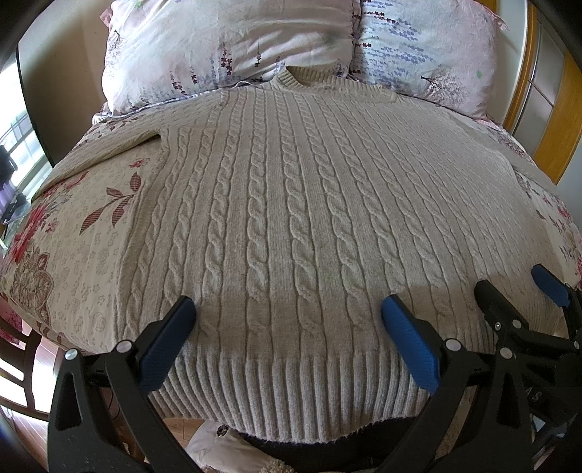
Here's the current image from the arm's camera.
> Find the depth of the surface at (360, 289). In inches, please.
4.5 inches
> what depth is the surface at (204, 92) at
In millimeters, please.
338 millimeters
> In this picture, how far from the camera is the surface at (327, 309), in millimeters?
109 millimeters
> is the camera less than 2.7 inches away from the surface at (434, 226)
no
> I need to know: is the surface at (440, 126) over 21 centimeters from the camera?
yes
